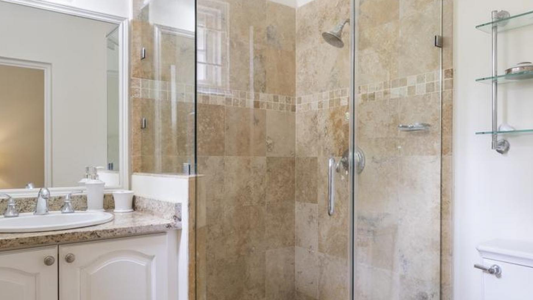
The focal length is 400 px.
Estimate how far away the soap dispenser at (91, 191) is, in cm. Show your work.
Endpoints: (92, 166), (92, 210)
Actual size ≈ 25.0 cm
Size in pixels = 210 − 166 = 44 px
Depth = focal length × actual size / size in pixels = 400 × 25.0 / 44 = 227.3 cm
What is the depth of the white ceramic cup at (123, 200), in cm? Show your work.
Endpoints: (123, 190), (123, 212)
Actual size ≈ 12.3 cm
Size in pixels = 212 − 190 = 22 px
Depth = focal length × actual size / size in pixels = 400 × 12.3 / 22 = 223.6 cm
